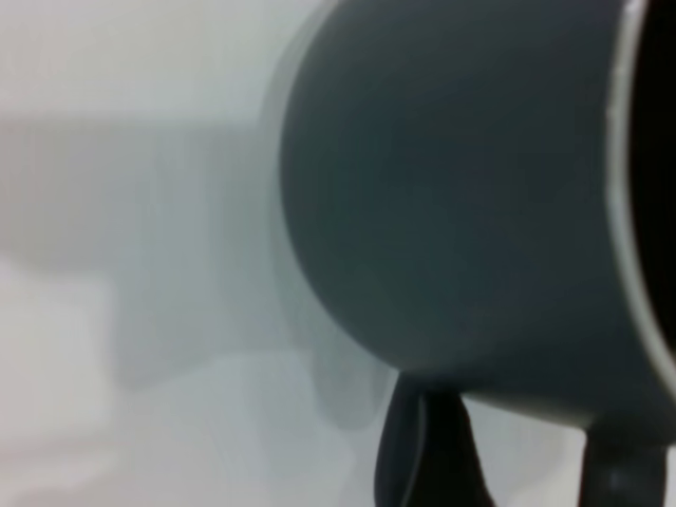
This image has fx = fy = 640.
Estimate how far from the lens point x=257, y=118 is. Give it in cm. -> 15.3 cm.
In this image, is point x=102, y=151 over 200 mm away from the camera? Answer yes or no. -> No.
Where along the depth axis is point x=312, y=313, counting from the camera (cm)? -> 16.4 cm from the camera.
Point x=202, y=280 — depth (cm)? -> About 15.0 cm from the camera.
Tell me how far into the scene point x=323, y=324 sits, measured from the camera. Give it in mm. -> It's 166 mm away.
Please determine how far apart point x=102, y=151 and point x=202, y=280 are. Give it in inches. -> ~1.4 in
